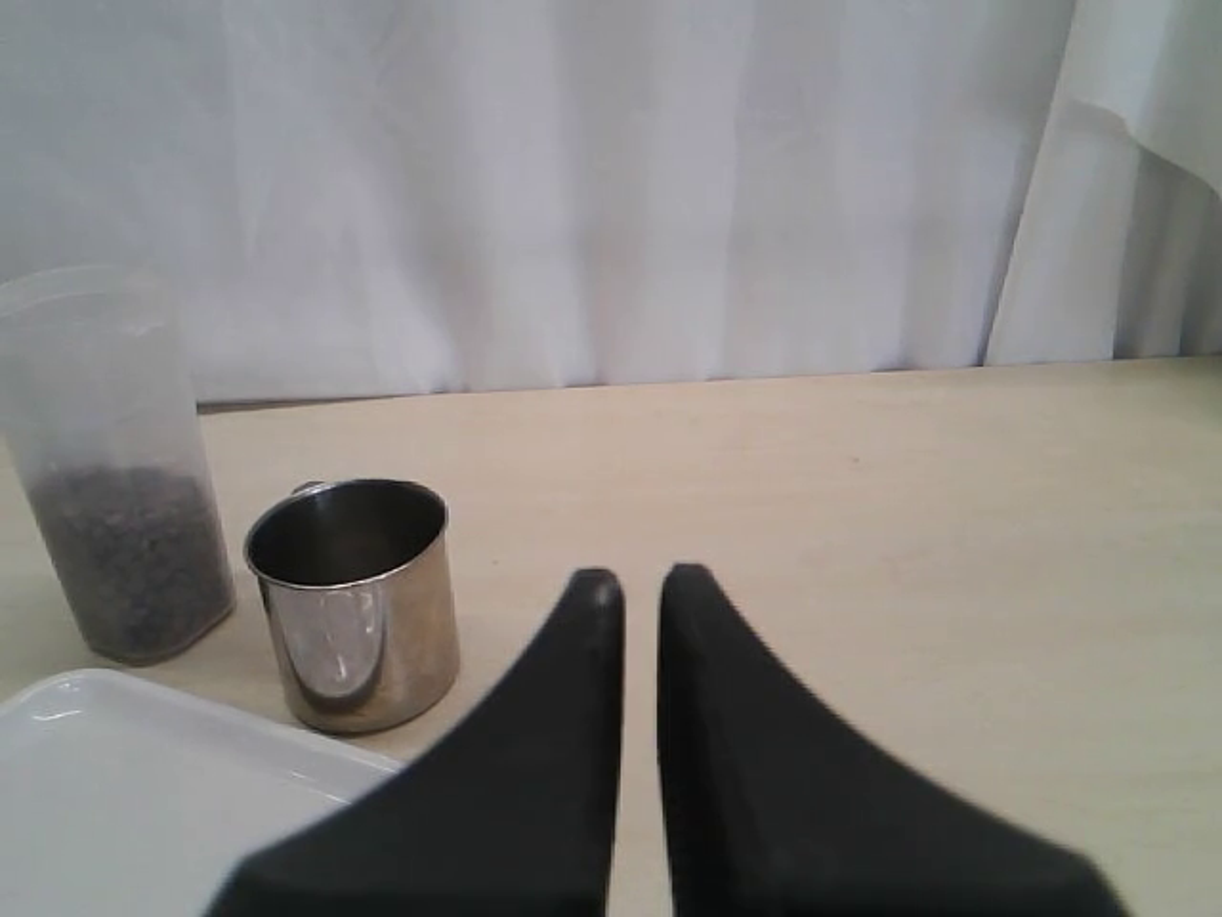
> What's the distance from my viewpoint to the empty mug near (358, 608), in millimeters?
372 millimeters
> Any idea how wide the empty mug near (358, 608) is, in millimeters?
77 millimeters
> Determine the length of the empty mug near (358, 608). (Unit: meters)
0.110 meters
